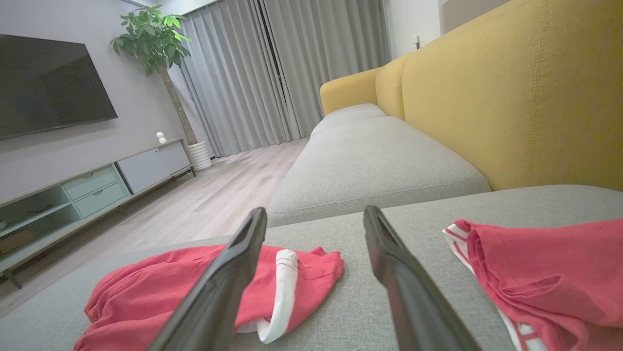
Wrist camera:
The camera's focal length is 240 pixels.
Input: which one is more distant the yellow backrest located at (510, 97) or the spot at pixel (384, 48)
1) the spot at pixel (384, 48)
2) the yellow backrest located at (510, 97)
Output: 1)
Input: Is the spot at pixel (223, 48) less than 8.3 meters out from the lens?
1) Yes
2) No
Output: 1)
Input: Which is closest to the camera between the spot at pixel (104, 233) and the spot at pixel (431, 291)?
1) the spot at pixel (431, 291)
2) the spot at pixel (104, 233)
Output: 1)
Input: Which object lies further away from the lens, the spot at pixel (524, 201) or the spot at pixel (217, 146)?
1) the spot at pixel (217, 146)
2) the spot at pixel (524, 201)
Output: 1)
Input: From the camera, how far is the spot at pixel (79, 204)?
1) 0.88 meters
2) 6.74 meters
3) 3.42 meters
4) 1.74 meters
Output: 4)
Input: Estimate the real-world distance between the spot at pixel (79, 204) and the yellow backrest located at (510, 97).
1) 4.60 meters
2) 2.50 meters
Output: 2)
